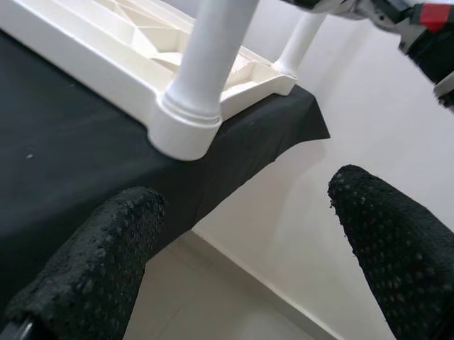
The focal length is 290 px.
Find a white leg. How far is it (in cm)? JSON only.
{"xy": [287, 64], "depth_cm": 53.0}
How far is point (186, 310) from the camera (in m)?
0.835
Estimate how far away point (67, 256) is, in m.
0.060
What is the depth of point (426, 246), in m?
0.062
